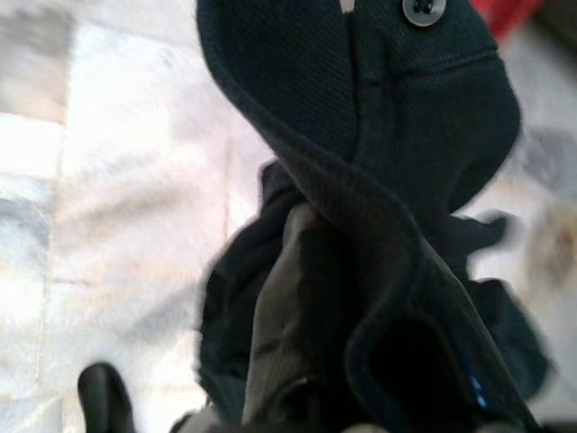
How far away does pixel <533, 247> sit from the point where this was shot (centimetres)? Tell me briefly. Pixel <533, 247> sits 77.0 centimetres from the camera.
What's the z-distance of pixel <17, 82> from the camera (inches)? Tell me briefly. The distance between the lens and pixel <17, 82> is 28.8 inches.
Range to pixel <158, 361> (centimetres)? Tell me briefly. From the viewpoint of this photo, pixel <158, 361> is 63.9 centimetres away.
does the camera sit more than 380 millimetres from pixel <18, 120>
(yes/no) yes
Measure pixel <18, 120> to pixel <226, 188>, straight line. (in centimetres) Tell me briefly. A straight line from pixel <18, 120> to pixel <226, 188> would be 43.2 centimetres long.
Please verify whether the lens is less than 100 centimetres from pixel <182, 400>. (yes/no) yes
